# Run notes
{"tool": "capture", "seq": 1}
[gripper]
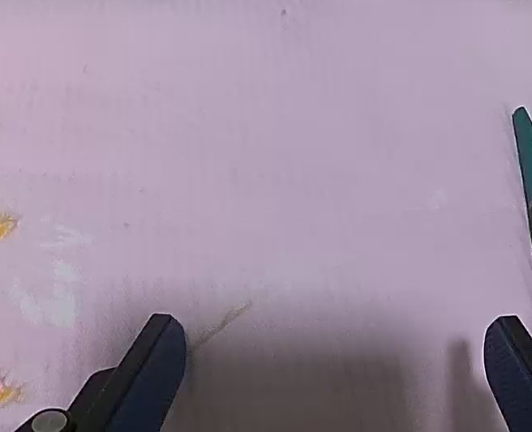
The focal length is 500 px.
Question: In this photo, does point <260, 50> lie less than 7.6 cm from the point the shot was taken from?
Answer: no

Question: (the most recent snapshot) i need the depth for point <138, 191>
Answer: 14.5 cm

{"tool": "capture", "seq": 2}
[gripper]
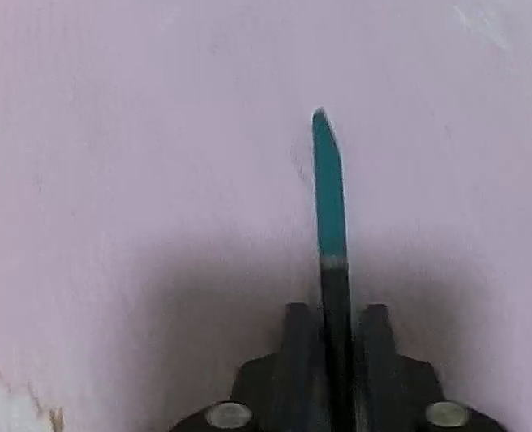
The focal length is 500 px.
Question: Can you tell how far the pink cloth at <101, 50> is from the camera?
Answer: 15.8 cm

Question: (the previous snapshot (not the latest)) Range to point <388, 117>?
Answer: 17.1 cm

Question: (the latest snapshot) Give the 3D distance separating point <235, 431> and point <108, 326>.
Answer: 6.0 cm

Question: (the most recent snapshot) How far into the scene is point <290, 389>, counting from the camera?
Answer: 8.6 cm

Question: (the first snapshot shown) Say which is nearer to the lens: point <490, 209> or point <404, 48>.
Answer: point <490, 209>

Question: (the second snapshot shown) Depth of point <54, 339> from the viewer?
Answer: 12.1 cm

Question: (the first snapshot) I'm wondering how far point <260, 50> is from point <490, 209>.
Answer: 9.9 cm

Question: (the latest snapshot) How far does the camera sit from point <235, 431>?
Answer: 7.6 cm

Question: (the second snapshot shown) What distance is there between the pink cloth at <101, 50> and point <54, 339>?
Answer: 9.5 cm

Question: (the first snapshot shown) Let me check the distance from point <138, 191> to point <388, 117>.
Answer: 8.9 cm

